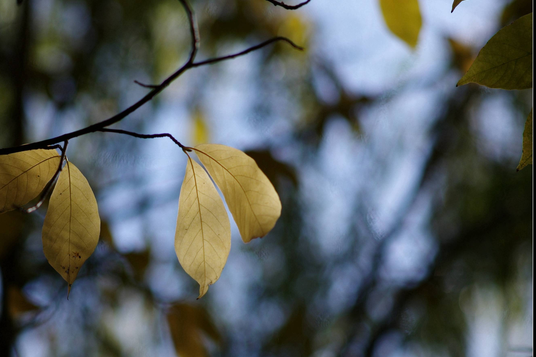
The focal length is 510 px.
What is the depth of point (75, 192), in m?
0.287
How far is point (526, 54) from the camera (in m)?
0.251
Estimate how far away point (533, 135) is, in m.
0.246
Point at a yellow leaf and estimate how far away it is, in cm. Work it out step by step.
Location: (202, 228)
Edges: (189, 155), (206, 291)
Size in the image = √((206 − 189)² + (291 − 155)²) = 137 px
Real size ≈ 7.8 cm
Distance = focal length × real size ÷ size in the image = 510 × 7.8 ÷ 137 = 29.0 cm
